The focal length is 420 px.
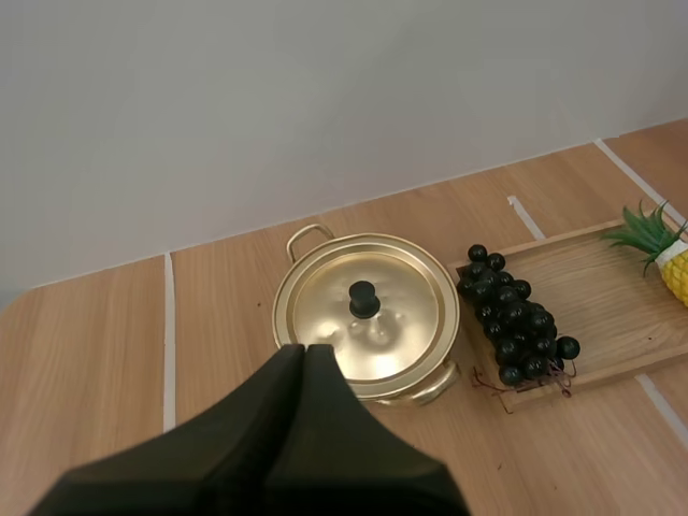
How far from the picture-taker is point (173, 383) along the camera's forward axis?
1.383 feet

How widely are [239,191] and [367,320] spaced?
0.243 m

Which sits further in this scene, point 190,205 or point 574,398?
point 190,205

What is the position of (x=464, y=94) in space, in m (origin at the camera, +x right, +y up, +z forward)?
(0.130, 0.185, 0.476)

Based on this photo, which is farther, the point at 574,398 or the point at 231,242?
the point at 231,242

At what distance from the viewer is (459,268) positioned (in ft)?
1.437

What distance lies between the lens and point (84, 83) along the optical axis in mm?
353

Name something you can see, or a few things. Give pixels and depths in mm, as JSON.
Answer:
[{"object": "small black knob", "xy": [363, 297], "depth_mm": 347}]

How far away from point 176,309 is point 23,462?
0.192m

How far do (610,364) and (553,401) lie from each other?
0.207 ft

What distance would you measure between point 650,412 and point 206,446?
0.424 m

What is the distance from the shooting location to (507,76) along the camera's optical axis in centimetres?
47.2

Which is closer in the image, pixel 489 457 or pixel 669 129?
pixel 489 457

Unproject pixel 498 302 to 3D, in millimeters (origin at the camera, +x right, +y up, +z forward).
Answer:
(131, -42, 372)

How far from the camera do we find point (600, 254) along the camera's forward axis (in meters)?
0.446

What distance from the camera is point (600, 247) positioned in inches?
17.76

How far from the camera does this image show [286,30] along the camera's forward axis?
364 millimetres

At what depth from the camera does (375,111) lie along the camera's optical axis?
0.462 metres
